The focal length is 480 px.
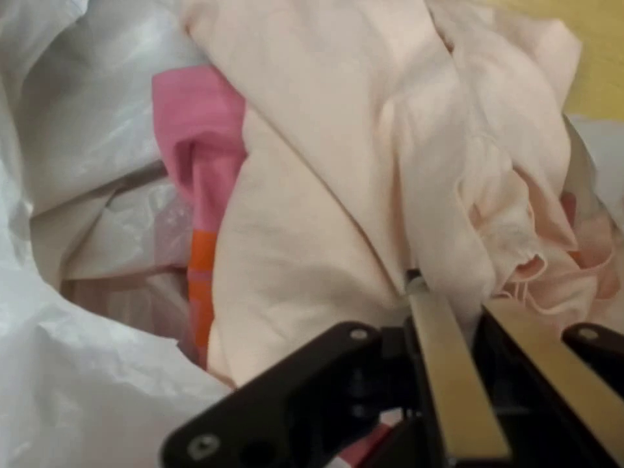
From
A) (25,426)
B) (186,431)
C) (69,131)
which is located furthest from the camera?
(69,131)

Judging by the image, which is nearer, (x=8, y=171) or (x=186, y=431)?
(x=186, y=431)

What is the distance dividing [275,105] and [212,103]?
1.76 inches

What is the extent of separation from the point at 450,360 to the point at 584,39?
227 mm

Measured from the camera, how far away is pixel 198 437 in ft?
0.278

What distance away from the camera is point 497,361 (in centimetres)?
12.3

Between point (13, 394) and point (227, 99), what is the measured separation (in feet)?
0.453

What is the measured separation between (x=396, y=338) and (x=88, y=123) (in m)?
0.174

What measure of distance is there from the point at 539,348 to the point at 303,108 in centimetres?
10.7

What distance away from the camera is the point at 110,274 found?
23.2 cm

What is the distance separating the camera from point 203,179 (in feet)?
0.686

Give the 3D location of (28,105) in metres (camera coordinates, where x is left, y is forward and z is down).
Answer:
(0.125, 0.224, -0.057)

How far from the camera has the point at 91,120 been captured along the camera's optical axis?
0.224m

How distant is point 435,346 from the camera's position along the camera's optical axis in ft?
0.347

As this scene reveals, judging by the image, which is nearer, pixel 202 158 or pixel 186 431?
pixel 186 431

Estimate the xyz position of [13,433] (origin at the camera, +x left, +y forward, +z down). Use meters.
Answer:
(0.109, 0.185, 0.073)

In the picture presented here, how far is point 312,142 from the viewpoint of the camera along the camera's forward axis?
0.162 metres

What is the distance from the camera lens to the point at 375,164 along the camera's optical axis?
156 millimetres

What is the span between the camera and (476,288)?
0.136 m

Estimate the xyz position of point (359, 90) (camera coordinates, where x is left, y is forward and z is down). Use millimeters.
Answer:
(-16, 160, -48)

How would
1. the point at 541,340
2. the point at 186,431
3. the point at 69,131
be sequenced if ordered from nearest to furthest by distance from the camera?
the point at 186,431 < the point at 541,340 < the point at 69,131

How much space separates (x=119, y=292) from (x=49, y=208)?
0.050 meters
